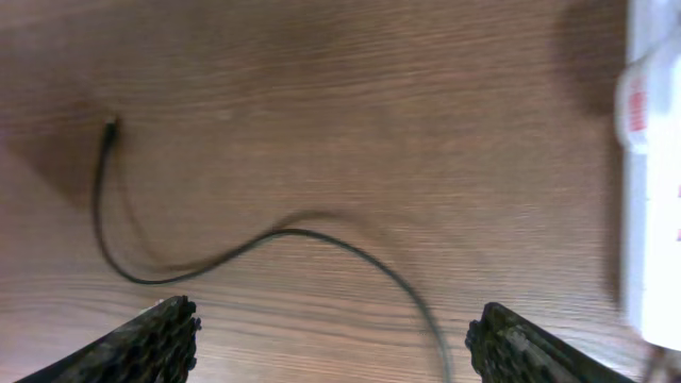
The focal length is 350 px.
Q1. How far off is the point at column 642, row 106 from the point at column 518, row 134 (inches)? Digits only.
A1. 2.5

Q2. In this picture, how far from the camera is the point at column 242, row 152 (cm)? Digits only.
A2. 26.6

